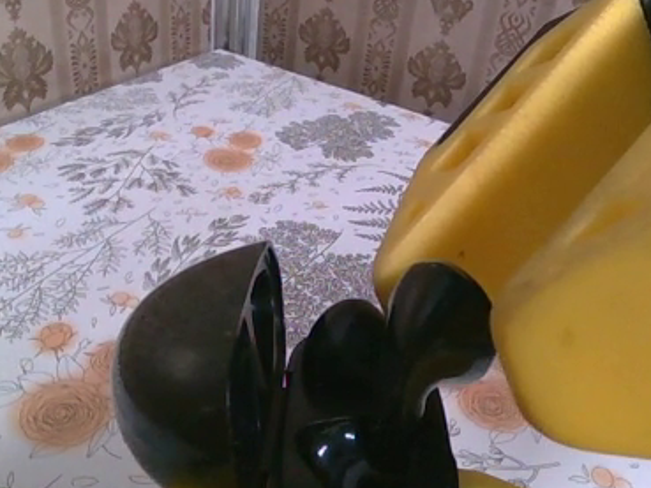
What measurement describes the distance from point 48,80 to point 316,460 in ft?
2.152

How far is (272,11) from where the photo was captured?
2.693 ft

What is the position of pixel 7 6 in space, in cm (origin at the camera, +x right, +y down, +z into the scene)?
(-26.6, -20.0, 58.8)

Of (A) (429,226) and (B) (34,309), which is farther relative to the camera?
(B) (34,309)

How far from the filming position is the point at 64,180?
0.513 metres

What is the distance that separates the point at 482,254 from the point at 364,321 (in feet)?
0.071

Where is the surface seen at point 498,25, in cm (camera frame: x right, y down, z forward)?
(17.4, -21.9, 68.7)

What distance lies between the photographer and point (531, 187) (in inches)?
3.86

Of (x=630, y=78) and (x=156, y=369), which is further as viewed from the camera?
(x=630, y=78)

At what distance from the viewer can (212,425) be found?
0.063 meters

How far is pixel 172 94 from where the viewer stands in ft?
2.196

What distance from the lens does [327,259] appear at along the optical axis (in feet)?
1.534

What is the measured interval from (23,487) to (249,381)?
0.271 m

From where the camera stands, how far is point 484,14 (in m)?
0.690

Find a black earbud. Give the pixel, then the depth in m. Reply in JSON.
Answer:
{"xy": [427, 346], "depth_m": 0.075}

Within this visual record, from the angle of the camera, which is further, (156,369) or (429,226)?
(429,226)

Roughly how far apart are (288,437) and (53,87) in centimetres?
65.8

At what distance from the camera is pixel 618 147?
0.102 m
